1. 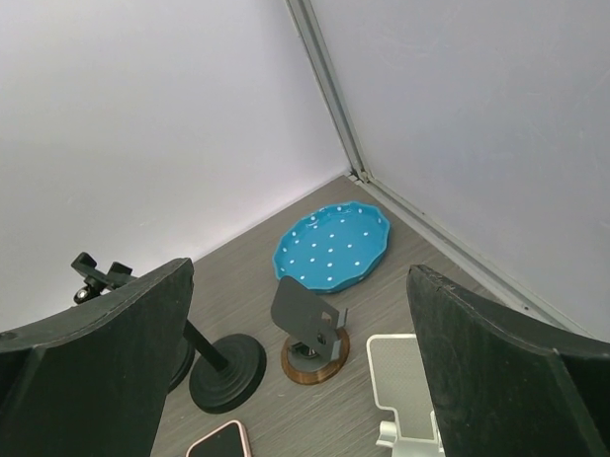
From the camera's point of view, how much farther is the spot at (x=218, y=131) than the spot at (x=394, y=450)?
About 35.2 cm

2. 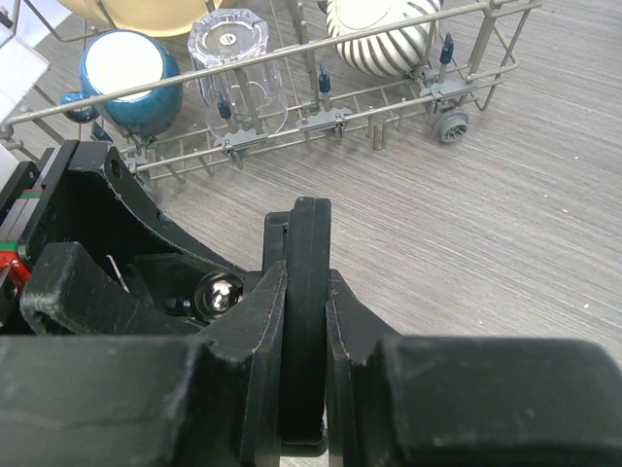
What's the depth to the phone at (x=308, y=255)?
About 10.9 cm

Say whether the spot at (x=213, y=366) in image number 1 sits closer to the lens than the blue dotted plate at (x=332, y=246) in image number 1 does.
Yes

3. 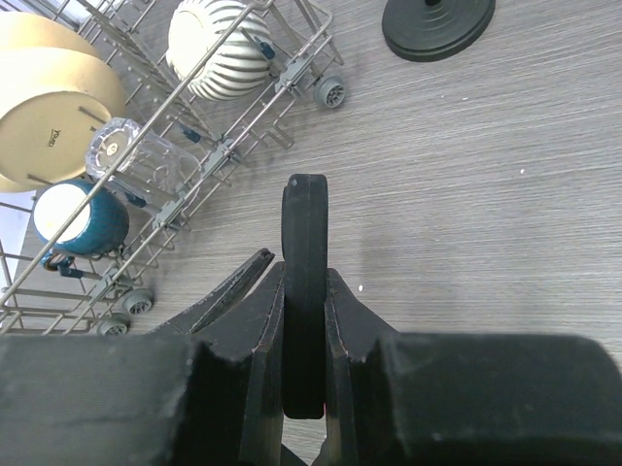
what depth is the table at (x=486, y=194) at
About 32.7 cm

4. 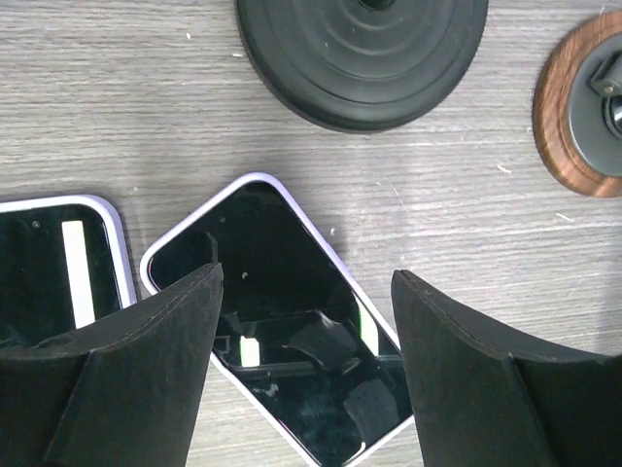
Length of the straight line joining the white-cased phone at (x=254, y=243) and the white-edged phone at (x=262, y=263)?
About 1.0 cm

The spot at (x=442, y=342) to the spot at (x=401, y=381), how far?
About 11.2 cm

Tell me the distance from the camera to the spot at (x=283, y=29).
About 15.2 cm

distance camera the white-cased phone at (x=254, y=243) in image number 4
About 16.9 cm

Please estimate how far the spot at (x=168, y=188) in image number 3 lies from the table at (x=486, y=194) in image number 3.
About 30.6 cm

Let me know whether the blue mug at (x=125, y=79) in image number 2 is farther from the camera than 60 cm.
No

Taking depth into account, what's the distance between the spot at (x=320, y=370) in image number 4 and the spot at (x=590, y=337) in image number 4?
About 16.4 cm

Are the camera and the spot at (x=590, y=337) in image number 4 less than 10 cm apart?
No

